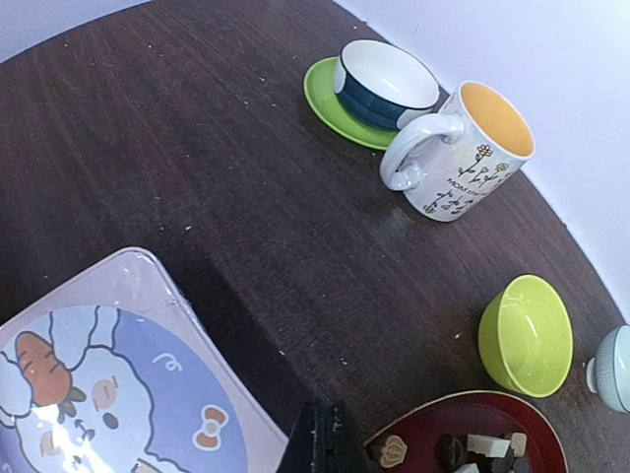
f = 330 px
Relative to the camera, the spot at pixel (267,447) sits at a depth of 6 in.
From the lens, the spot at pixel (556,272) is about 14 in away.
Relative to the camera, the spot at pixel (68,458) sits at a depth of 4 in.
